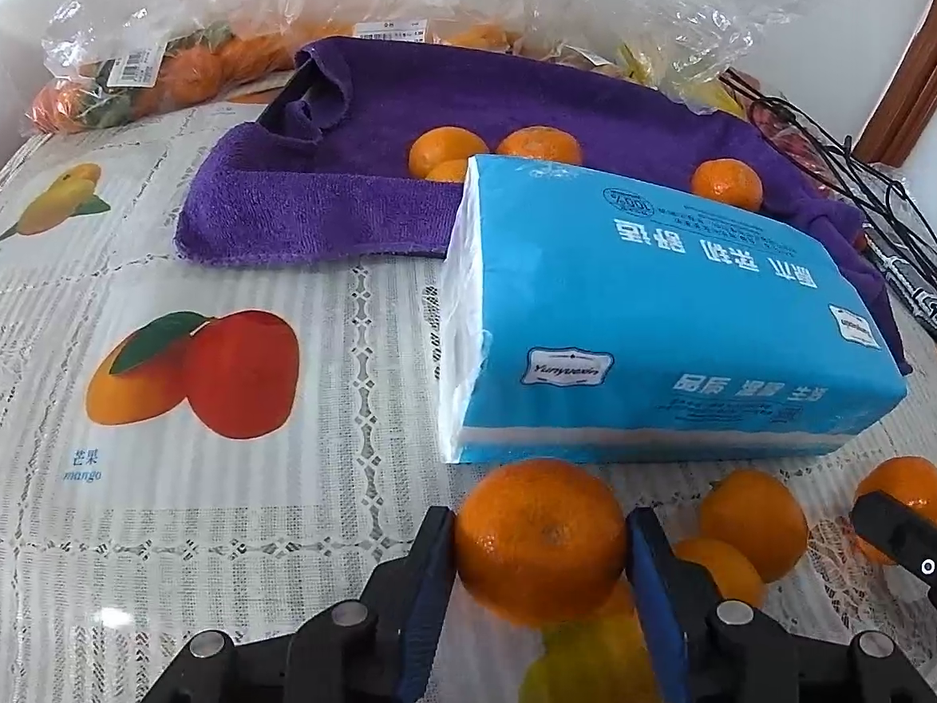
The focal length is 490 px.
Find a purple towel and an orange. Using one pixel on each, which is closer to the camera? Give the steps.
Purple towel: pixel (310, 181), depth ≈ 14.5 cm
Orange: pixel (541, 527), depth ≈ 10.0 cm
Compare the depths: 10.0 < 14.5
Closer to the camera: orange
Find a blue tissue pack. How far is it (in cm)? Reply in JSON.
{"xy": [617, 318], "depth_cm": 11.0}
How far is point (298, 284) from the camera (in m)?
0.165
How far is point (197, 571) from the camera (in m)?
0.100
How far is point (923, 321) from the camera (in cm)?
30.7
